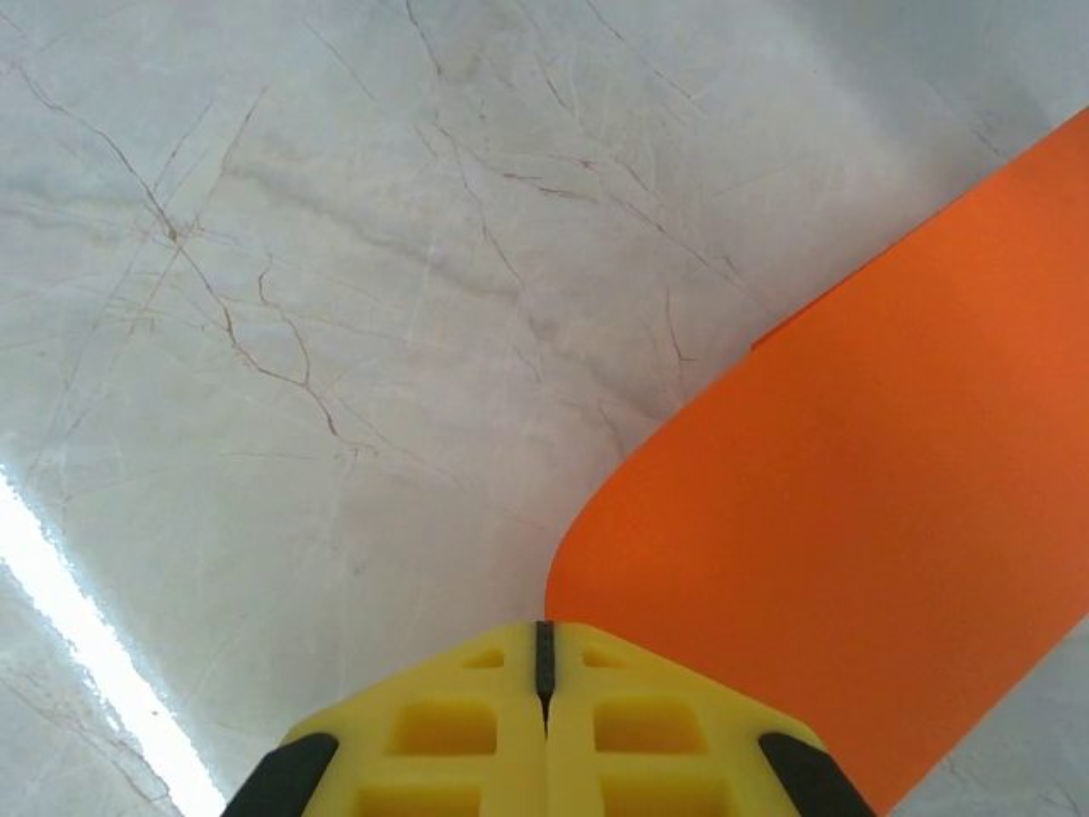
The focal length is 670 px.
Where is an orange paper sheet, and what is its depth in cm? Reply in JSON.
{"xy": [848, 537], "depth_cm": 12.6}
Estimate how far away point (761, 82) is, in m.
0.165
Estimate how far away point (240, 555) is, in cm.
12.6
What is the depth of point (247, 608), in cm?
12.5
